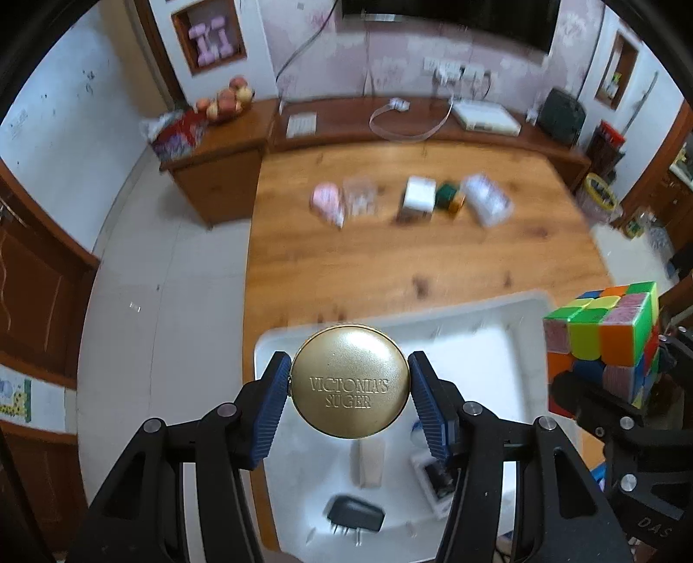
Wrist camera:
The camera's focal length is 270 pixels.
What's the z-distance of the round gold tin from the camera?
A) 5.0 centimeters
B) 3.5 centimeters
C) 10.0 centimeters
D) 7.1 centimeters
C
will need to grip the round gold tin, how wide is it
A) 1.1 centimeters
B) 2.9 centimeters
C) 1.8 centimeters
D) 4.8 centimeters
D
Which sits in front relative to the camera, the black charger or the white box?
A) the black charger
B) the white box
A
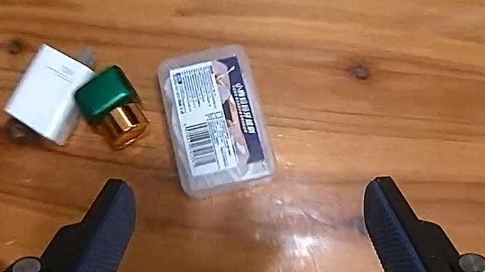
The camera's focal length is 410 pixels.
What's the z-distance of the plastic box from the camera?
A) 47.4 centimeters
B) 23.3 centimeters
B
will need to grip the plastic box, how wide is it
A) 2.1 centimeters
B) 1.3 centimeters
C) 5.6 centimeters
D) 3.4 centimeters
C
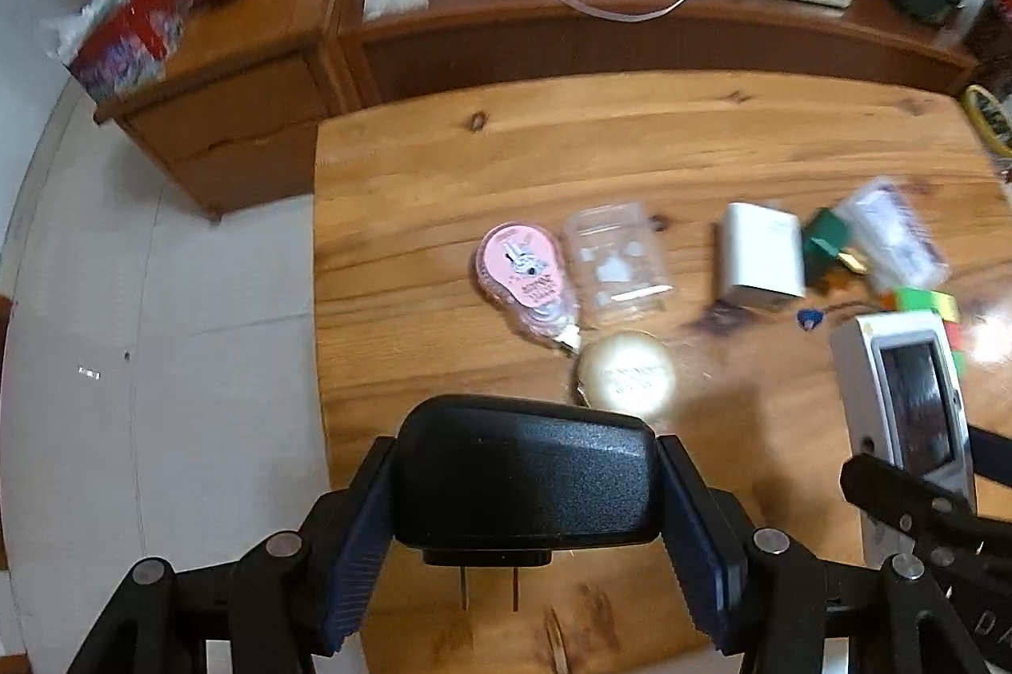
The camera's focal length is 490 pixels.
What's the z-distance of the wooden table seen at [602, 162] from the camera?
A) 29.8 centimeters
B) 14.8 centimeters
A
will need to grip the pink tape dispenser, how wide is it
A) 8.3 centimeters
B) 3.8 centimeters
B
